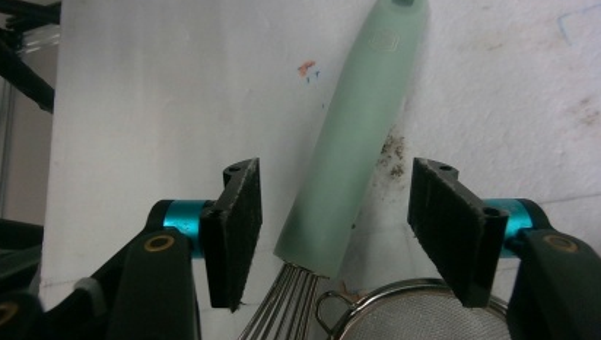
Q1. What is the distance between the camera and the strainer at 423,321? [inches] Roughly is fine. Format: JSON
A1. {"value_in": 4}

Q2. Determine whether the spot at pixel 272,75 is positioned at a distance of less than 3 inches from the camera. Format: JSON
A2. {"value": false}

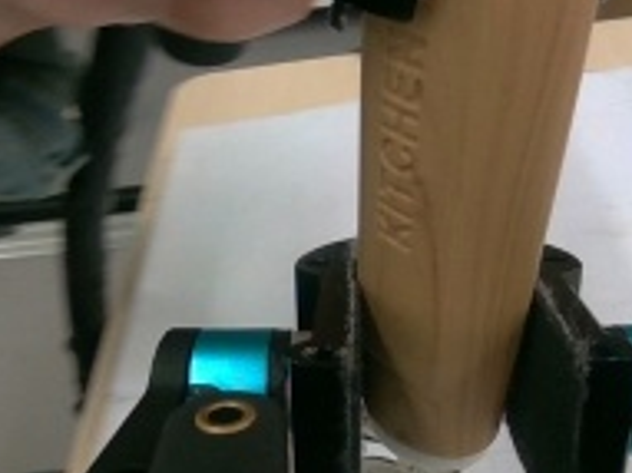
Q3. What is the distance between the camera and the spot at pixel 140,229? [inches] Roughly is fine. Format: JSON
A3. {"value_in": 15}

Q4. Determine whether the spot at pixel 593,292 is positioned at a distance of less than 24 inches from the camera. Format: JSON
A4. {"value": true}

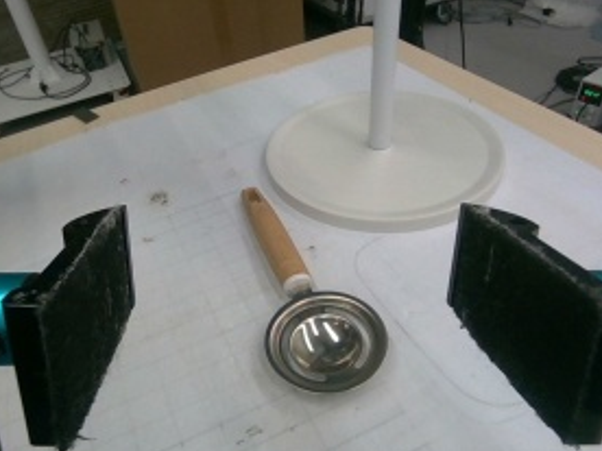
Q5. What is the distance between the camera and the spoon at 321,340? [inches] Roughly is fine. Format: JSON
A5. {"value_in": 12}

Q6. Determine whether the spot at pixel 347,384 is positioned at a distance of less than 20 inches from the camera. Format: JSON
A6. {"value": true}

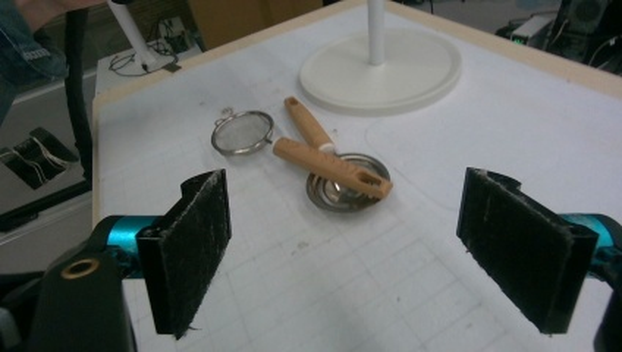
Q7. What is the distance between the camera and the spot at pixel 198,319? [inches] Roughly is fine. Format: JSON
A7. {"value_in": 9}

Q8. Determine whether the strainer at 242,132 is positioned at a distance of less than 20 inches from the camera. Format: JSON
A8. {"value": true}

